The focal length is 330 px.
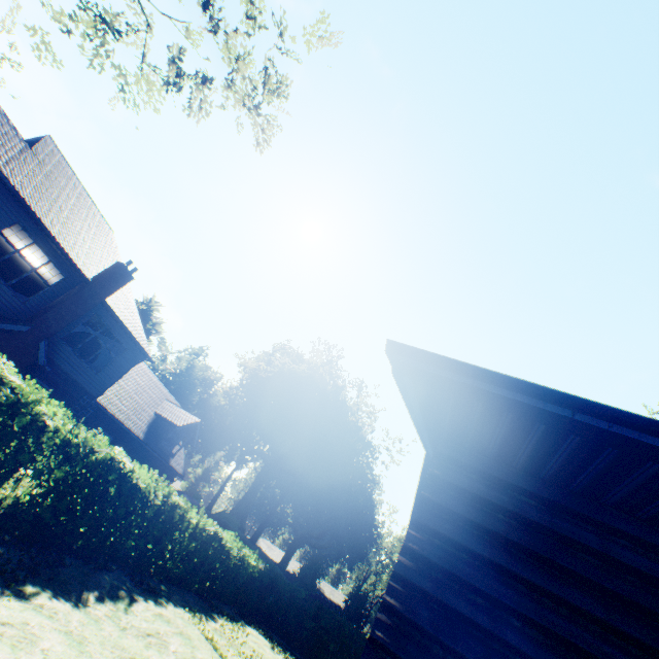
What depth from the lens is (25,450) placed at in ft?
23.9

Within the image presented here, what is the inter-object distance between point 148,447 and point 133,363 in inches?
235

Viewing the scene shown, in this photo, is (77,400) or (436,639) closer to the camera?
(436,639)

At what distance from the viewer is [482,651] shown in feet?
7.99

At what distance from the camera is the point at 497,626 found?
252 centimetres

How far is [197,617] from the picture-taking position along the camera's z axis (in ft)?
36.3

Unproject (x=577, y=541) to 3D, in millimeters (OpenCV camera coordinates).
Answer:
(2114, 1806, 2812)

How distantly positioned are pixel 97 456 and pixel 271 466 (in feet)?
157

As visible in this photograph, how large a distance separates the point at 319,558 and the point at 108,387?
23441mm

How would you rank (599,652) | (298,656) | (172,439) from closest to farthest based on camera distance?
(599,652) → (298,656) → (172,439)

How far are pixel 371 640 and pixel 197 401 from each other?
71689 millimetres

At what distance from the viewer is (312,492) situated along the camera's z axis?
56375 mm

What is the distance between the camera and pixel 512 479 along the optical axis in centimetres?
322

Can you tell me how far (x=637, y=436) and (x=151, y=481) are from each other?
12310 millimetres

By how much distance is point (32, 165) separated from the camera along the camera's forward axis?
1463 cm

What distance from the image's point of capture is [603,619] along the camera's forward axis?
2463 millimetres

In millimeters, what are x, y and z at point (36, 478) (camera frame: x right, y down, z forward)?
(-6678, 3392, 7512)

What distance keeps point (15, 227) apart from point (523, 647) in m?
22.0

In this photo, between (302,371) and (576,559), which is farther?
(302,371)

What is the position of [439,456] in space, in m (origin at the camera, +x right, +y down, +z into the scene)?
(1.16, 1.34, 3.48)

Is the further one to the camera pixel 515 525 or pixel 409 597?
pixel 515 525

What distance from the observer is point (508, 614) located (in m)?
2.55

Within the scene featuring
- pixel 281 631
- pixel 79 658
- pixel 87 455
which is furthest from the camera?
pixel 281 631
